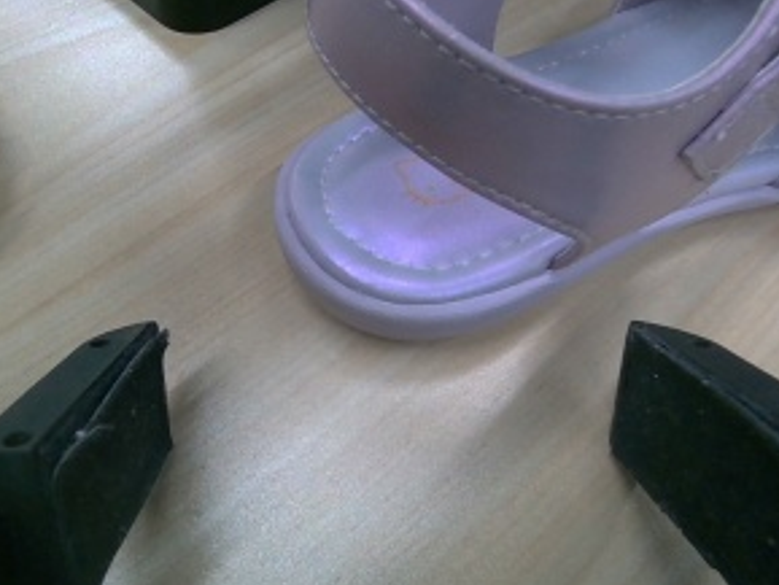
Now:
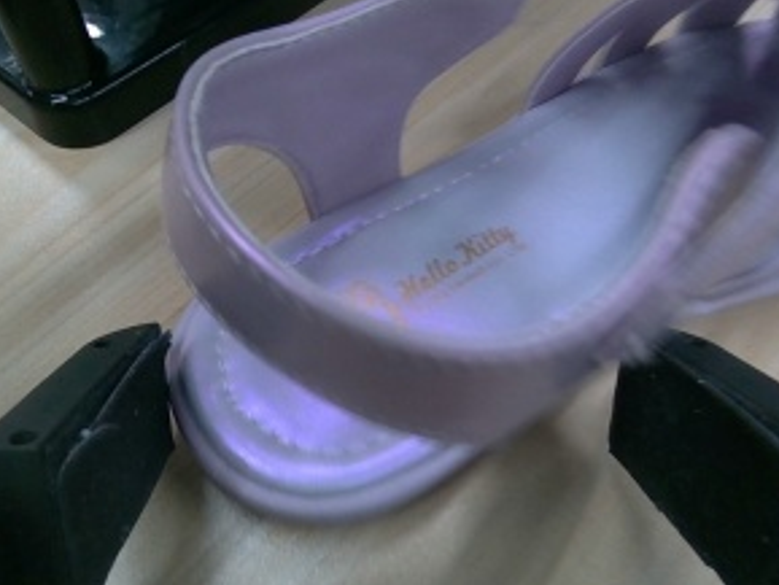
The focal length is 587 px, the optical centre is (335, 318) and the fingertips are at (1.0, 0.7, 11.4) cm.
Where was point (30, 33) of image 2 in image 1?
out of view
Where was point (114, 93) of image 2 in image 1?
out of view
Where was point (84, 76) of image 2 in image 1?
out of view
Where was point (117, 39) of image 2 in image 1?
out of view
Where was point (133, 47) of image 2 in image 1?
out of view
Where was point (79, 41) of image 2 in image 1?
out of view
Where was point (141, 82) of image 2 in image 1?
out of view
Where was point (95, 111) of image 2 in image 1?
[211, 1]
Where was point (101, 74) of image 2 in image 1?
out of view
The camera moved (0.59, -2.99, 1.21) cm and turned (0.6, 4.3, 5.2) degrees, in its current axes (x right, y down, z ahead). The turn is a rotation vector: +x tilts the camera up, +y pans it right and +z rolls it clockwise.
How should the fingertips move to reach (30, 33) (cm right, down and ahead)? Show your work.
In image 1: out of view, so can't triangulate
Depth by eye ≈ 12.3 cm
Right of the camera = (x - centre x) * depth / focal length = (30 - 335) * 12.3 / 587 = -6.4 cm
Down from the camera = (y - centre y) * depth / focal length = (33 - 318) * 12.3 / 587 = -6.0 cm
Offset = (right, down, depth) - fingertips = (-6.4, -6.0, 12.3) - (1.0, 0.7, 11.4) = (-7.4, -6.7, 0.9) cm
Would the fingertips close on that exact spot? no
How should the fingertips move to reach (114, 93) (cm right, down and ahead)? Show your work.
In image 1: out of view, so can't triangulate
Depth by eye ≈ 13.8 cm
Right of the camera = (x - centre x) * depth / focal length = (114 - 335) * 13.8 / 587 = -5.2 cm
Down from the camera = (y - centre y) * depth / focal length = (93 - 318) * 13.8 / 587 = -5.3 cm
Offset = (right, down, depth) - fingertips = (-5.2, -5.3, 13.8) - (1.0, 0.7, 11.4) = (-6.2, -6.0, 2.4) cm
Would the fingertips close on that exact spot? no
